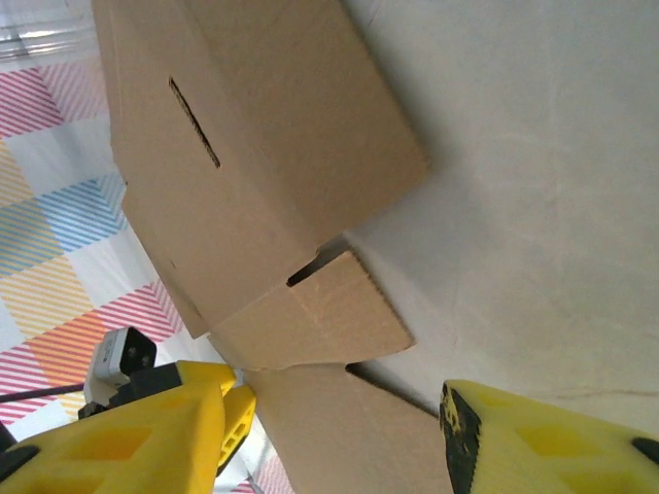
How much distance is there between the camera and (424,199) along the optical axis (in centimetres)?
9.3

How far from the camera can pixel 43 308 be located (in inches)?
21.36

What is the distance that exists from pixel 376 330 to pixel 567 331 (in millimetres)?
61

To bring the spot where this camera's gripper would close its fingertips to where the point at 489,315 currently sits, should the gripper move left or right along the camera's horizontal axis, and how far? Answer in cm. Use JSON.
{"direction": "right", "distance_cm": 3.6}

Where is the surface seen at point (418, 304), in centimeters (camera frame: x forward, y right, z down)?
(11.1, 2.6, 1.5)

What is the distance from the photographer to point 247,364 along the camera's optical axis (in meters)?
0.284

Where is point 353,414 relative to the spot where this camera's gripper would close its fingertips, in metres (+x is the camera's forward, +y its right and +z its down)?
(0.083, 0.011, 0.037)

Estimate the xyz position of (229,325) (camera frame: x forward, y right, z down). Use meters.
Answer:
(0.273, -0.064, 0.052)

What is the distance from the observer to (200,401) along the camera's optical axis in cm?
7.9

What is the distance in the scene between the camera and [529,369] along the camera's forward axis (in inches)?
3.54

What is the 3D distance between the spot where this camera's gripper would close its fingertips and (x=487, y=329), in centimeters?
4.0

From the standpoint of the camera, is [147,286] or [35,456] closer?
[35,456]

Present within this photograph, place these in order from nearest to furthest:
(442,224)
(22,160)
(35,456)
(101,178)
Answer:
1. (35,456)
2. (442,224)
3. (101,178)
4. (22,160)

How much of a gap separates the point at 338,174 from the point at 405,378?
0.227ft

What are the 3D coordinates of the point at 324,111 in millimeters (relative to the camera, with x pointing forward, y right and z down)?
(103, 0, -35)

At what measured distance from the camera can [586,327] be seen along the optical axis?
75 millimetres

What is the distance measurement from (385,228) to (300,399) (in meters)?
0.158

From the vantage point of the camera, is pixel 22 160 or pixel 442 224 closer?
pixel 442 224

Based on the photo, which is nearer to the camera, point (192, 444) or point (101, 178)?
point (192, 444)

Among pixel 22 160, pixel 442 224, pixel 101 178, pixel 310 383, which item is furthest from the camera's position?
pixel 22 160

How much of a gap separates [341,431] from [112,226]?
0.526m

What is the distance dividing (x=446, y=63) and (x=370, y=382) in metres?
0.114

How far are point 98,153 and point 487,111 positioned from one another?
1.485ft

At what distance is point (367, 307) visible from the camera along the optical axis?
129 mm

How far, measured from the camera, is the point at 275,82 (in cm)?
11.4

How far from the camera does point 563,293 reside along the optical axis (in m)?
0.076

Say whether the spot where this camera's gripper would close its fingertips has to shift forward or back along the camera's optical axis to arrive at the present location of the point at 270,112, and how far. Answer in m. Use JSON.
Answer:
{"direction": "forward", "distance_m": 0.029}
